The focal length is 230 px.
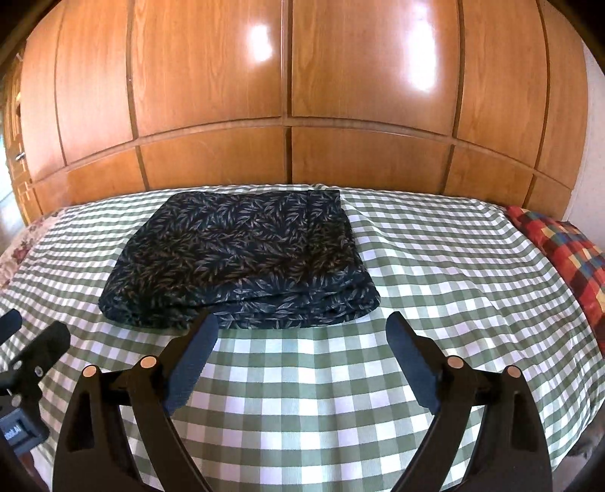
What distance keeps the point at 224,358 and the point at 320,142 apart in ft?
1.503

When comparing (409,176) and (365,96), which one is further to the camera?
(409,176)

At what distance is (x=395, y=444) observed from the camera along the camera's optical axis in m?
0.124

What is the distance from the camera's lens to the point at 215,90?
1.248ft

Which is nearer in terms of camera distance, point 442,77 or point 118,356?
point 118,356

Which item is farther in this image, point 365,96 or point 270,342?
point 365,96

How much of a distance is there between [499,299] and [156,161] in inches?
29.80

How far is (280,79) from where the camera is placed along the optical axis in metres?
0.379

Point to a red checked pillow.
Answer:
[563, 257]

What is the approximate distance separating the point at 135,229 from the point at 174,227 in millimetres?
160

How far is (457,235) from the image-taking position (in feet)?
1.172

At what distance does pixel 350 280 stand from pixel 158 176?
0.569 meters

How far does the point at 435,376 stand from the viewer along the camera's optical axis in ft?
0.201

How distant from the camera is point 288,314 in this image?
0.205m

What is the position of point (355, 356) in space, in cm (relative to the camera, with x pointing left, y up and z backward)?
(-4.7, -9.2, -19.3)

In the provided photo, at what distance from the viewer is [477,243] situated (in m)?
0.338

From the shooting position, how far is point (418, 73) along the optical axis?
34.9cm

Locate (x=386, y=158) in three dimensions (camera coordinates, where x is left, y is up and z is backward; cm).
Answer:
(-19.5, 22.3, -48.7)
